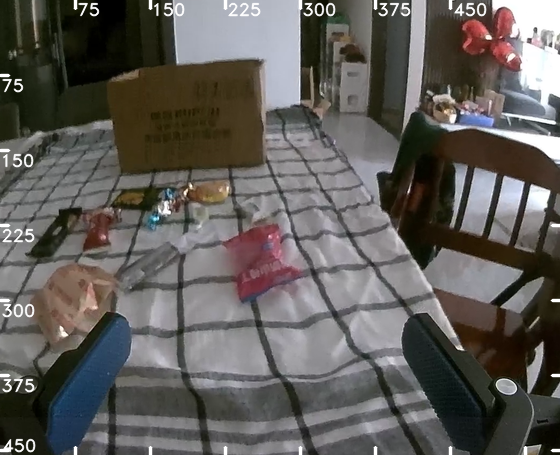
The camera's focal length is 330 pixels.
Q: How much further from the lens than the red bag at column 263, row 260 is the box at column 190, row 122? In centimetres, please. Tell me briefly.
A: Depth difference is 16.2 cm.
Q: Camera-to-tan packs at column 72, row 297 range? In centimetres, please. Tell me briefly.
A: Looks like 22.2 cm.
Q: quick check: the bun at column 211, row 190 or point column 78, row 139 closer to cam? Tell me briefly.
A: I'd say the bun at column 211, row 190.
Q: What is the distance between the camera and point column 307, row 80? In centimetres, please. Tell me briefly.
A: 192.7 cm from the camera.
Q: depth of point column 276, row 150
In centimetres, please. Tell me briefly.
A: Estimated at 55.2 cm.
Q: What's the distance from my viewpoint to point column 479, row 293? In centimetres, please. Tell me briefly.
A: Depth: 124.6 cm.
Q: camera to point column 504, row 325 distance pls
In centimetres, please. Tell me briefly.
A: I'd estimate 51.4 cm.
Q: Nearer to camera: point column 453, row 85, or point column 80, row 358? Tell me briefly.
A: Point column 80, row 358 is closer.
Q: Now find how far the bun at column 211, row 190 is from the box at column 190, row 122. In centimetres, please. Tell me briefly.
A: Straight line: 11.9 cm.
